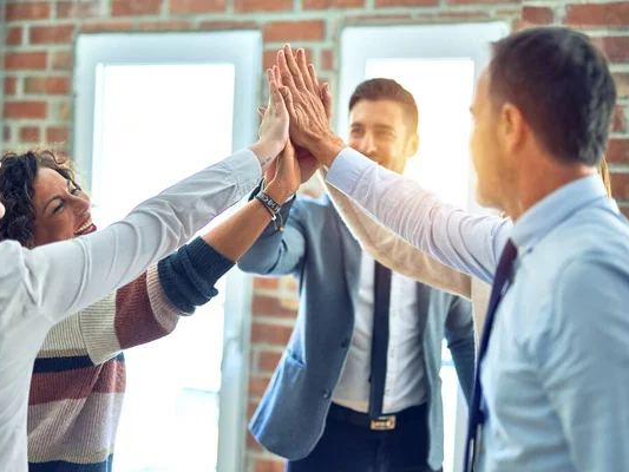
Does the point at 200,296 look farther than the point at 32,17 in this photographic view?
No

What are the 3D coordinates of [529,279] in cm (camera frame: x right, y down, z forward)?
(26, 5, 101)

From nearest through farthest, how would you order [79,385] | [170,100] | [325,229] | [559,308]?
1. [559,308]
2. [79,385]
3. [325,229]
4. [170,100]

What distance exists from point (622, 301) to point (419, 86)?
159 cm

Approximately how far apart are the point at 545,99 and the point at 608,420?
0.39 meters

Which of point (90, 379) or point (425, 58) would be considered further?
point (425, 58)

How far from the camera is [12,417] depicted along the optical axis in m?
1.19

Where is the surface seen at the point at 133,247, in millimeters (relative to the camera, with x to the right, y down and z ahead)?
(-259, 16, 1220)

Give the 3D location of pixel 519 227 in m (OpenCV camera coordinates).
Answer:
(0.26, -0.01, 1.08)

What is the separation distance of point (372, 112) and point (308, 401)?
29.4 inches

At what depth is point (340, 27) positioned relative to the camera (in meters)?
2.40

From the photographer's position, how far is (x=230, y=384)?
2556 mm

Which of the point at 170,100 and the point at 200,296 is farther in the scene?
the point at 170,100

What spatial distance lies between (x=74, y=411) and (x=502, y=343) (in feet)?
2.63

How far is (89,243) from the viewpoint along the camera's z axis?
119 centimetres

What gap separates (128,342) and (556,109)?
84 centimetres

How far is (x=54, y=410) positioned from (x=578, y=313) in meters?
0.93

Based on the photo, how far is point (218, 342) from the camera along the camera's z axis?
264 cm

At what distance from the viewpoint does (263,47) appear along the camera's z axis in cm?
249

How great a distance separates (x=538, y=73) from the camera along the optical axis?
104 centimetres

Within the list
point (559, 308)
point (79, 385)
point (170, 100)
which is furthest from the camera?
point (170, 100)

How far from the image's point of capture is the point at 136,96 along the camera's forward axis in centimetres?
272

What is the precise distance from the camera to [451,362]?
2.55m
